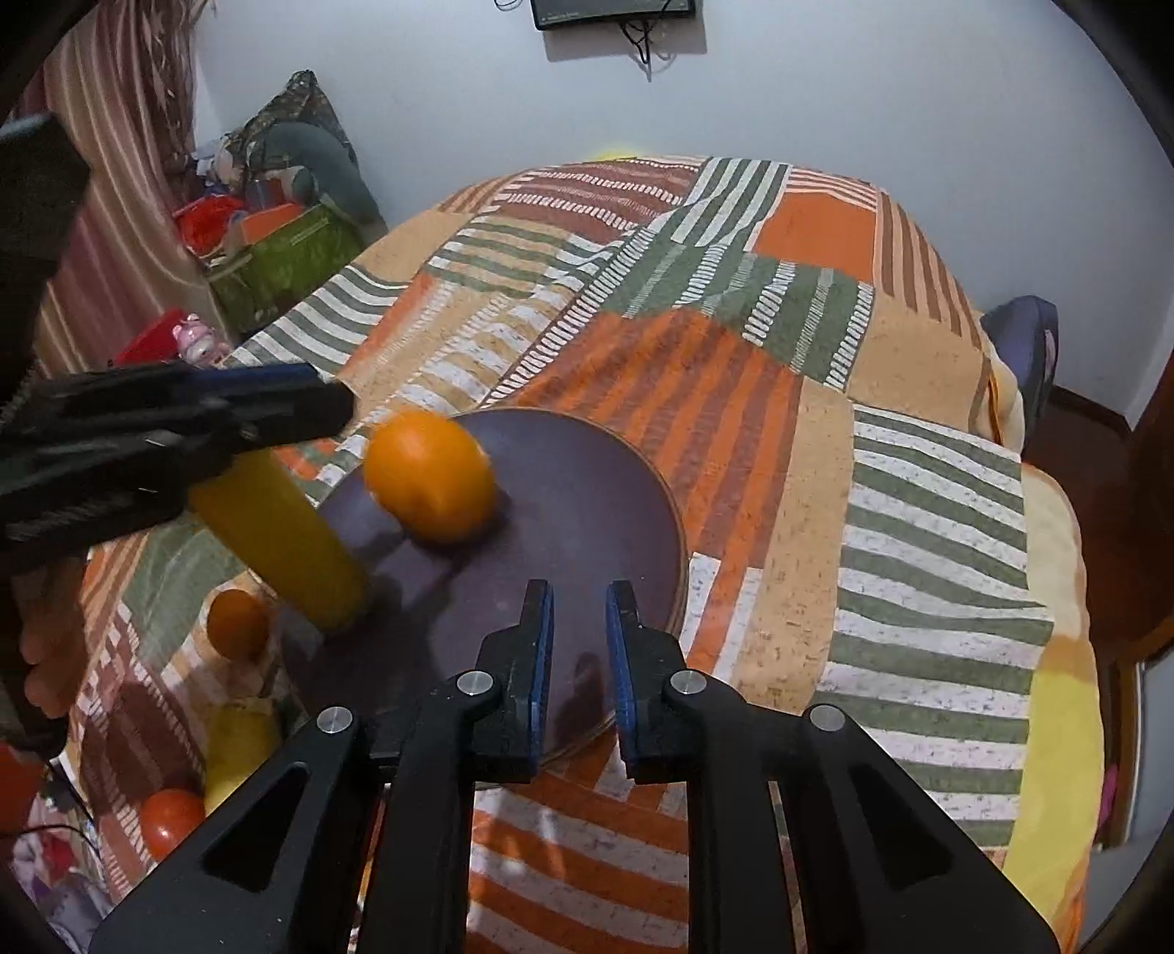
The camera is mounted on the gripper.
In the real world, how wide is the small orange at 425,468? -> 2.4 inches
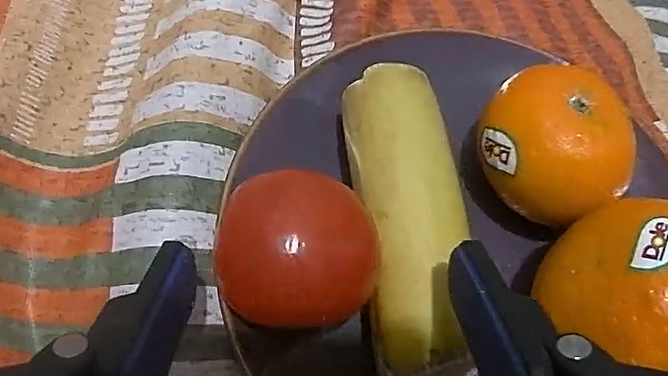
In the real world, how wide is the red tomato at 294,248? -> 1.7 inches
